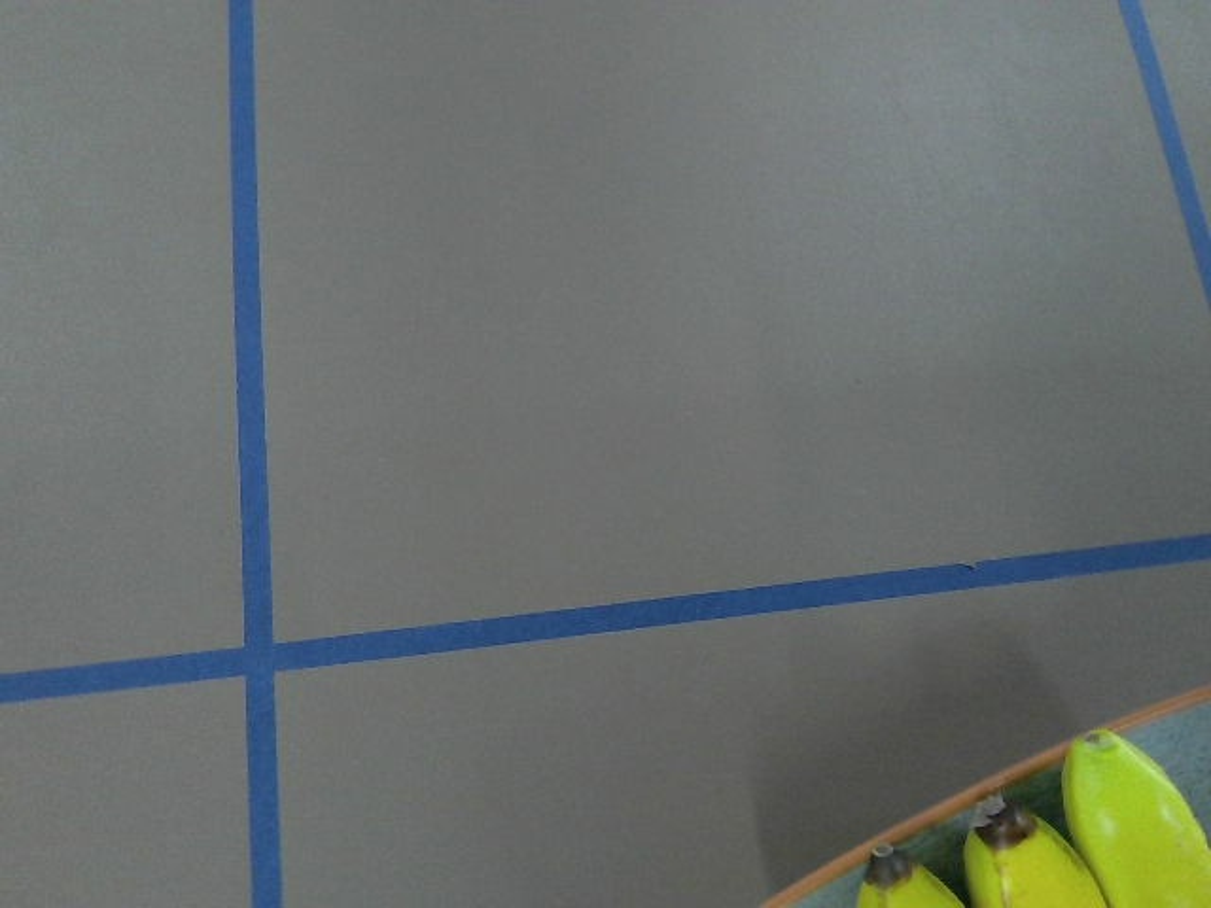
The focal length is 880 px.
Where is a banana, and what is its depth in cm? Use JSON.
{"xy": [1141, 840], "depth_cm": 24.7}
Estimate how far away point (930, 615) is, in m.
0.336
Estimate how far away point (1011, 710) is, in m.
0.330
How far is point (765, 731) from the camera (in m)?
0.322
